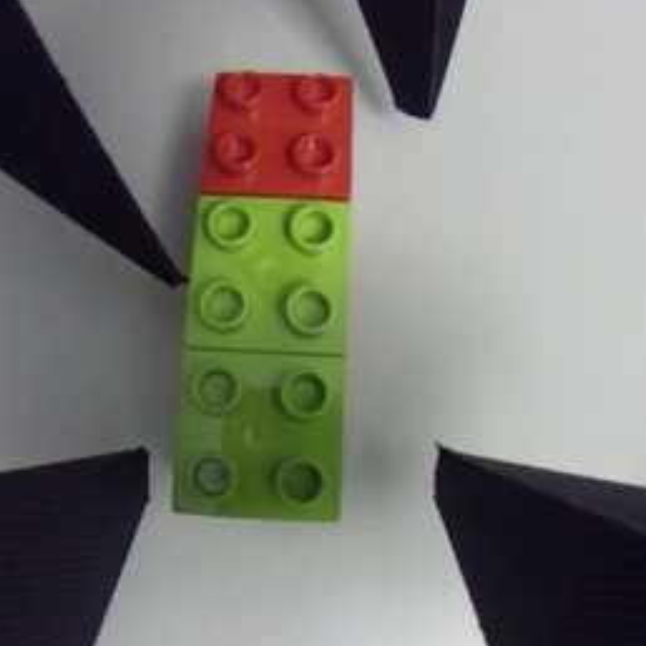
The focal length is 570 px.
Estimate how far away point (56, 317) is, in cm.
13.5
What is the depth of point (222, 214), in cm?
11.1
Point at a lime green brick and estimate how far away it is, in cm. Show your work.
Location: (267, 292)
Endpoints: (191, 270), (344, 279)
Span in the image = sqrt((344 - 191)^2 + (279 - 270)^2) = 153 px
Actual span ≈ 3.0 cm
Depth = focal length * actual span / span in the image = 570 * 3.0 / 153 = 11.2 cm
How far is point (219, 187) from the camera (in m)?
0.114
